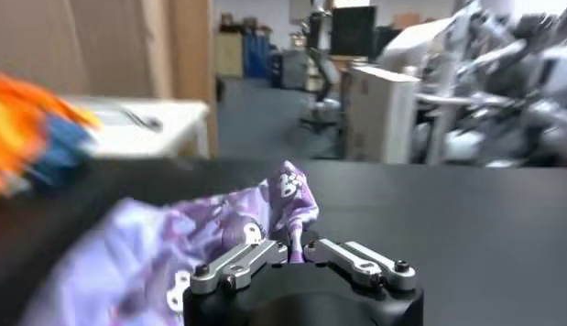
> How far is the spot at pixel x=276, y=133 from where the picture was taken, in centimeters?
I'd estimate 353.2 cm.
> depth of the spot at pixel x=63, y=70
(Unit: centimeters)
184.5 cm from the camera.
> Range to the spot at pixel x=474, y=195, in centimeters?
Estimated at 53.2 cm.
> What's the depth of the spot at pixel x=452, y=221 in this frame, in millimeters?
Close to 455 mm.
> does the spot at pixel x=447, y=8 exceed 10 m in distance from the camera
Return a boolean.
False
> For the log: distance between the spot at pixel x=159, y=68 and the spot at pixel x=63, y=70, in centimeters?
Approximately 60.2 cm.
